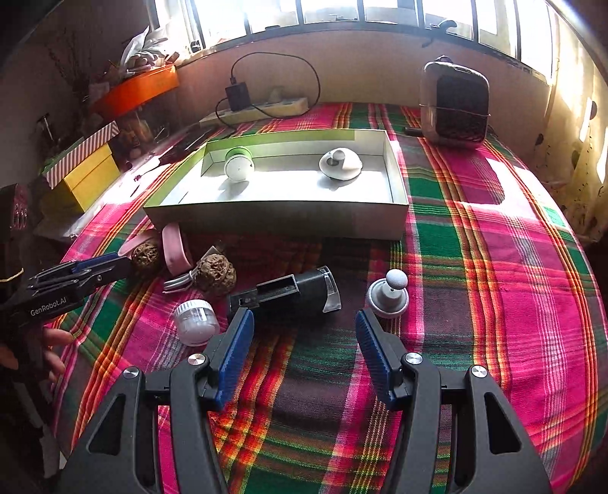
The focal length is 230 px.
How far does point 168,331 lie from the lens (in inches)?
5.67

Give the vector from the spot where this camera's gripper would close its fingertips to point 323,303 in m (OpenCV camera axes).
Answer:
(0.011, -0.009, 0.002)

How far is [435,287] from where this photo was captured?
0.464 feet

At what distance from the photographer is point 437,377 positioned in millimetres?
61

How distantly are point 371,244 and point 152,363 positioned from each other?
186mm

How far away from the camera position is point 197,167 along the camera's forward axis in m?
0.275

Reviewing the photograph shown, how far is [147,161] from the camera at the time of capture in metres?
0.423

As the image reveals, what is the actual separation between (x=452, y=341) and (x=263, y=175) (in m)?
0.246

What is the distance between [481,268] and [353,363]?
12.3cm

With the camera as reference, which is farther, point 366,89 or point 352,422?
point 366,89

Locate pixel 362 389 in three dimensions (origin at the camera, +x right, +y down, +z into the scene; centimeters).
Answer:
(3.2, 7.2, 10.8)

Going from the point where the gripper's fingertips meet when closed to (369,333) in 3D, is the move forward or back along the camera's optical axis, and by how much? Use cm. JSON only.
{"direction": "back", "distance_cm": 3.5}

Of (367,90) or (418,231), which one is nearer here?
(418,231)

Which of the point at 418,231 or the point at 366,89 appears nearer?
the point at 418,231

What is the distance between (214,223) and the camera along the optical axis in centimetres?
19.3

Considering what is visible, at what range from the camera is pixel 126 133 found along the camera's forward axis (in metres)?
0.434

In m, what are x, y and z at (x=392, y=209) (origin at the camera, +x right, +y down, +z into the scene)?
(0.062, -0.031, 0.150)

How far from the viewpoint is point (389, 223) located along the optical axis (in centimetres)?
16.0

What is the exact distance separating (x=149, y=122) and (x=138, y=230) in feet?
1.429

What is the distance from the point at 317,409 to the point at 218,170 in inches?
11.56

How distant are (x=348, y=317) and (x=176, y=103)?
726 mm

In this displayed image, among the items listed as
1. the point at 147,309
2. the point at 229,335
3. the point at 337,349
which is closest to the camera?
the point at 229,335

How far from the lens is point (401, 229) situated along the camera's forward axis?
0.531 feet

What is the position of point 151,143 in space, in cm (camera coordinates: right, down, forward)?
(-40.4, -29.8, 47.9)

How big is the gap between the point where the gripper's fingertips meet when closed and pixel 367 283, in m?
0.051

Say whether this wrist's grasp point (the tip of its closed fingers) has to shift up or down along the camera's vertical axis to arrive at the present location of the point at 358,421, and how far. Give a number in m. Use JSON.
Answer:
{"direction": "down", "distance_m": 0.050}

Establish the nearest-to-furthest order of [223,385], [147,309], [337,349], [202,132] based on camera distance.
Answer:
1. [223,385]
2. [337,349]
3. [147,309]
4. [202,132]
